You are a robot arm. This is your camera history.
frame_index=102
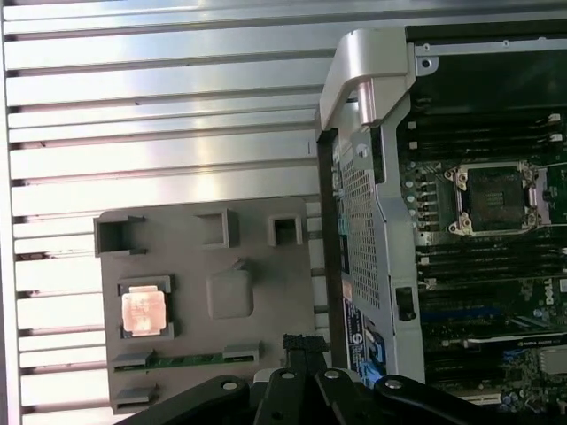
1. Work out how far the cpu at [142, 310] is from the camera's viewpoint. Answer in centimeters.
35 cm.
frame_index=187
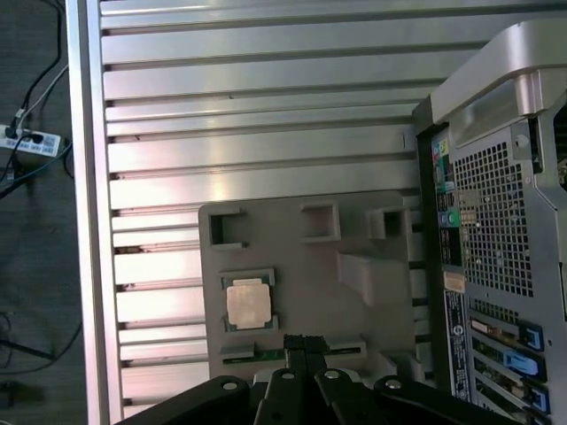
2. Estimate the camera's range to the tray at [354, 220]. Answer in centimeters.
37 cm.
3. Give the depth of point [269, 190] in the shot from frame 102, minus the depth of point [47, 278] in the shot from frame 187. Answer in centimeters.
-79 cm.
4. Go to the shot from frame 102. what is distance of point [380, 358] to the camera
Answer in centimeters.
23 cm.
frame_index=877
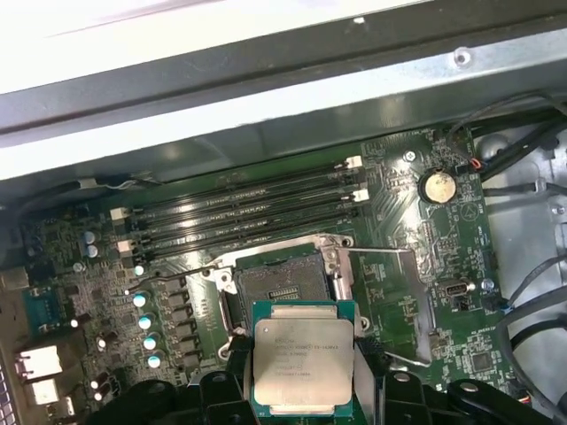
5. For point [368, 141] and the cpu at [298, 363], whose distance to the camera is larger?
Point [368, 141].
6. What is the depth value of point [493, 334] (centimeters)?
24 cm.
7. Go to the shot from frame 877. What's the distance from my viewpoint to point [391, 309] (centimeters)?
24 cm.
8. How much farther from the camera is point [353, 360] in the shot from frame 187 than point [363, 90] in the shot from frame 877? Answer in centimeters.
28 cm.
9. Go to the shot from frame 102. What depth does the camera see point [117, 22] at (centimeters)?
38 cm.
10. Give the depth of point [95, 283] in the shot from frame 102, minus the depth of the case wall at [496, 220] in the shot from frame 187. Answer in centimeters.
10 cm.
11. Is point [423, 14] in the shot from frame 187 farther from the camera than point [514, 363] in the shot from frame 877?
Yes.
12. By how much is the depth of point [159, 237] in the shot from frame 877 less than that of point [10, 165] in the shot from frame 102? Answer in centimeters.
14 cm.
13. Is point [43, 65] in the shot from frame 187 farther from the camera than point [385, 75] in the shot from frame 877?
Yes.
